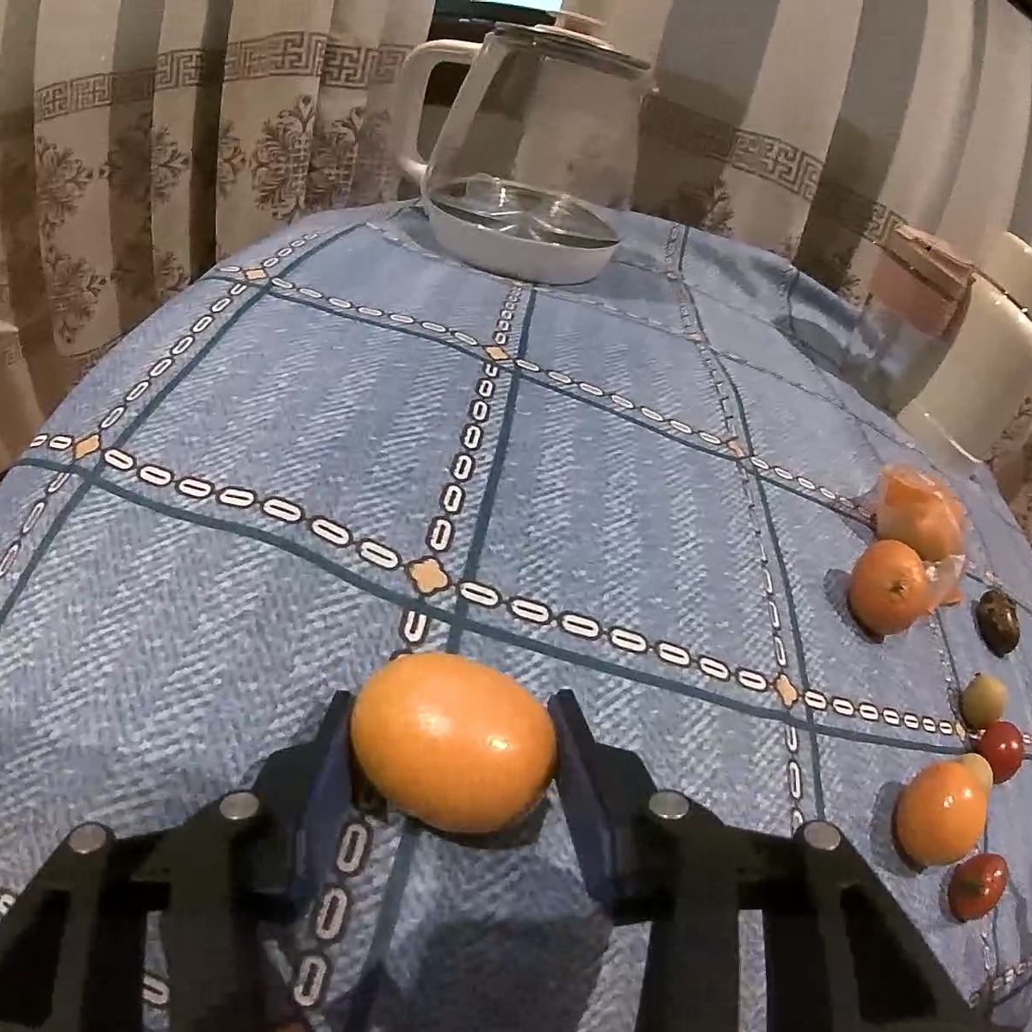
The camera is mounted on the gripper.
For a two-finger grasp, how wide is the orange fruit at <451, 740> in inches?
1.7 in.
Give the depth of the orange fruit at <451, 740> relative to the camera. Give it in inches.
3.8 in.
